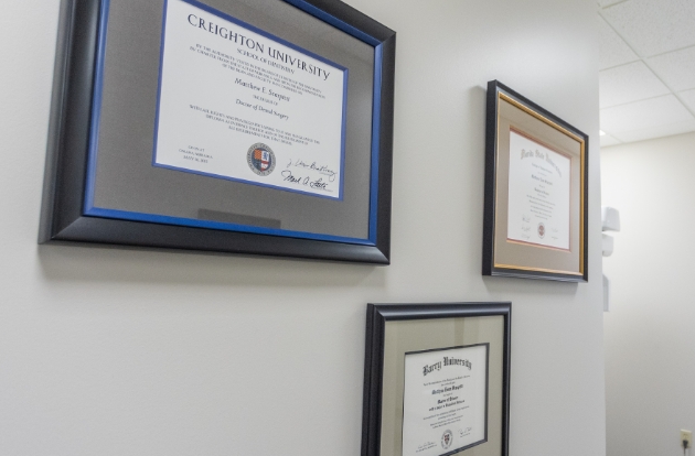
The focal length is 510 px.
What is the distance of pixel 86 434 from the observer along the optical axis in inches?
20.0

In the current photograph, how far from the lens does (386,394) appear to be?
29.3 inches

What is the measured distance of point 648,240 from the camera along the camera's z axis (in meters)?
2.98

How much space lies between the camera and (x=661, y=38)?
185 cm

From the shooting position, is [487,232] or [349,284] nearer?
[349,284]

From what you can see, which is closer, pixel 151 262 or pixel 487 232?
pixel 151 262

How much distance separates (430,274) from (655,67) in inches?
75.6

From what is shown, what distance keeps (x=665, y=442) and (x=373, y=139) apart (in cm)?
310

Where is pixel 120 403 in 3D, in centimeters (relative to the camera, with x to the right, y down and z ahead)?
(-22, 18, 53)

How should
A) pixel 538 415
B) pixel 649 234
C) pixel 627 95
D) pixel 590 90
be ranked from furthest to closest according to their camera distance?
pixel 649 234 > pixel 627 95 > pixel 590 90 > pixel 538 415

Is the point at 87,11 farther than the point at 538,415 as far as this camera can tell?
No

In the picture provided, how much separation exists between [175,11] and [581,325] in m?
1.13

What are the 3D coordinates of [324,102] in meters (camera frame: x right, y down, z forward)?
(-0.03, -0.17, 0.70)

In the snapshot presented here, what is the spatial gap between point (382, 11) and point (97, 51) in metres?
0.45

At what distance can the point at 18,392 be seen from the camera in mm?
478

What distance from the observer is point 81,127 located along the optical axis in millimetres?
509

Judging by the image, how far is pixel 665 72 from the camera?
2134mm

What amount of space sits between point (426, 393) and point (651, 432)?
283 centimetres

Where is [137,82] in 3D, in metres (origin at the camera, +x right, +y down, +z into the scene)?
(-0.21, -0.15, 0.55)

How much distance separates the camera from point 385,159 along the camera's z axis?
0.76 m

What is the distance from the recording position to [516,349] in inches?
39.9

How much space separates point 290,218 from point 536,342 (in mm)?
698

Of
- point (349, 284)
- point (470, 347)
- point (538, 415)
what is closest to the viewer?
point (349, 284)
